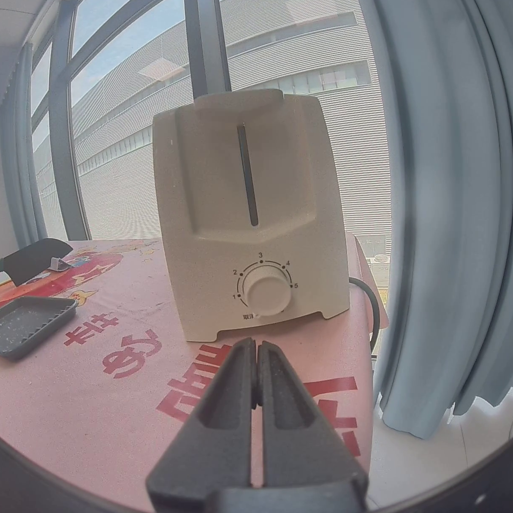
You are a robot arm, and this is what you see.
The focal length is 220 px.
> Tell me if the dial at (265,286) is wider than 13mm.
Yep.
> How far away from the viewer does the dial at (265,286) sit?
Roughly 129mm.
